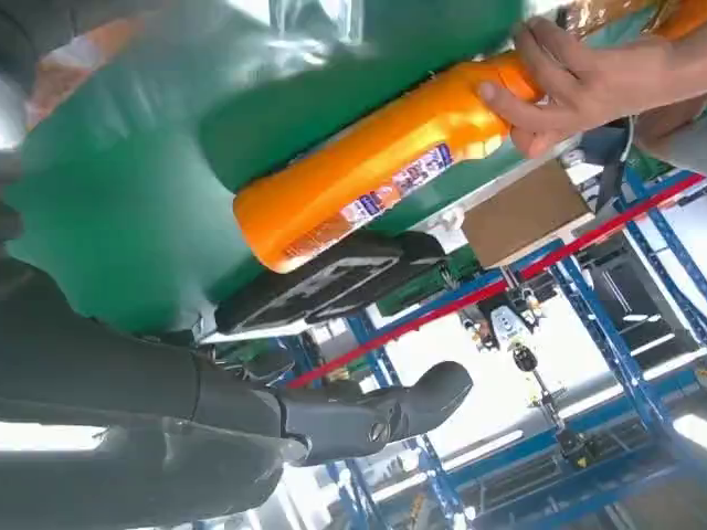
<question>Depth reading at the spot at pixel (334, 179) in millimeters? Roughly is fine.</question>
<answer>373 millimetres</answer>
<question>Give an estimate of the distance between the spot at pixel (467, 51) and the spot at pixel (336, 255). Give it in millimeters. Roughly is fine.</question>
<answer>313 millimetres</answer>
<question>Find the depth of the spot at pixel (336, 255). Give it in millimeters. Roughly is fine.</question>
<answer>625 millimetres</answer>
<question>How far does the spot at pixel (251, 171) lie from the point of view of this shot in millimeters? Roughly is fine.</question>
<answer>391 millimetres</answer>
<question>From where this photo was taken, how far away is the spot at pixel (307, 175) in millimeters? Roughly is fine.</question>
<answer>377 millimetres</answer>
